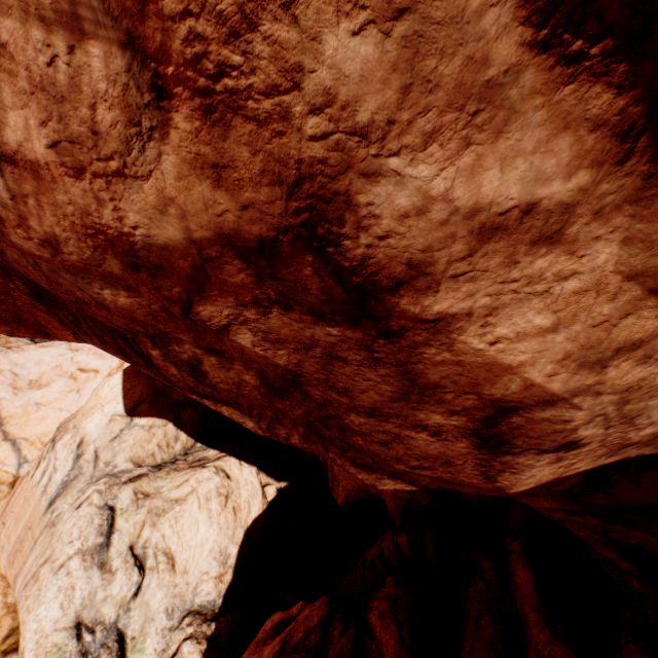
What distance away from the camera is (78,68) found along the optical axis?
50.2 inches

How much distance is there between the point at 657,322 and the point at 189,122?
2.38 m

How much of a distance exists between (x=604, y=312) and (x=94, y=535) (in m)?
11.2

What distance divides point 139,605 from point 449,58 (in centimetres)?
1192

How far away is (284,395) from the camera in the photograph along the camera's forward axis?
304cm

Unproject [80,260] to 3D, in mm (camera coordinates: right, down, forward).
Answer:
(-1524, -420, 2020)

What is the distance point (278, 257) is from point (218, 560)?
36.6 feet

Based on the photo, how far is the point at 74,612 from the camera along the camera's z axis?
7.54m

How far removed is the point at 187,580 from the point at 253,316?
10424 millimetres

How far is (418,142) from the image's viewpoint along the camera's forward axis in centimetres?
120

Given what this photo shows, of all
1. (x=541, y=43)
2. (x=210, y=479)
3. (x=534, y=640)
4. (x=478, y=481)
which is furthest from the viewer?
(x=210, y=479)

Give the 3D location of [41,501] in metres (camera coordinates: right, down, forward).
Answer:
(-8.18, 4.90, 9.37)

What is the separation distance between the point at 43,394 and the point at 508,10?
1776 cm

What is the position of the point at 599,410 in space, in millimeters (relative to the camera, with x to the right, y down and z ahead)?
(1642, 495, 1994)

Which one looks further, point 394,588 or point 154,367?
point 394,588

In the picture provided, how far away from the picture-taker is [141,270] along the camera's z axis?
1950 millimetres

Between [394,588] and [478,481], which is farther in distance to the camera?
[394,588]

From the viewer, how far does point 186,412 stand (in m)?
12.3

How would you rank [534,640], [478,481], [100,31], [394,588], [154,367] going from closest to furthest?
1. [100,31]
2. [478,481]
3. [154,367]
4. [534,640]
5. [394,588]

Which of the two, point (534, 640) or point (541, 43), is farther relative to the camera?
point (534, 640)

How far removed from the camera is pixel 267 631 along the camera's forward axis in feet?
24.2

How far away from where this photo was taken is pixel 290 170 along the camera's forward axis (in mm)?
1325

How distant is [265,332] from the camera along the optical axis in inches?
89.0
